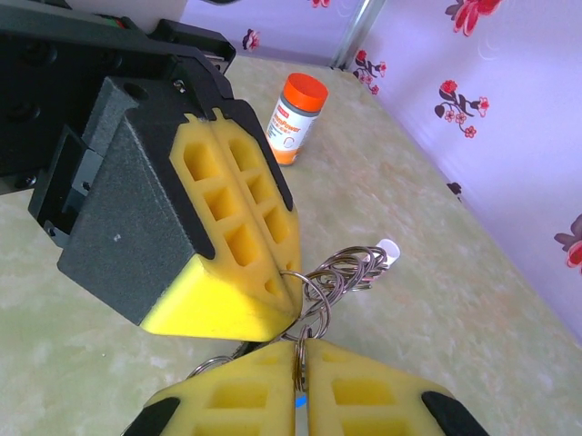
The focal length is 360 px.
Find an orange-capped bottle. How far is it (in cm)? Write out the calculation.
Pixel: (296, 119)
Opposite edges: (275, 109), (311, 128)
Size in pixels = √((311 - 275)² + (128 - 109)²) = 41 px
Actual size ≈ 4.9 cm
Distance from the camera = focal length · actual size / size in pixels = 360 · 4.9 / 41 = 43.0 cm
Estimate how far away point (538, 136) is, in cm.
52.2
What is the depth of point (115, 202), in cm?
8.5
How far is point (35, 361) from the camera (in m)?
0.24
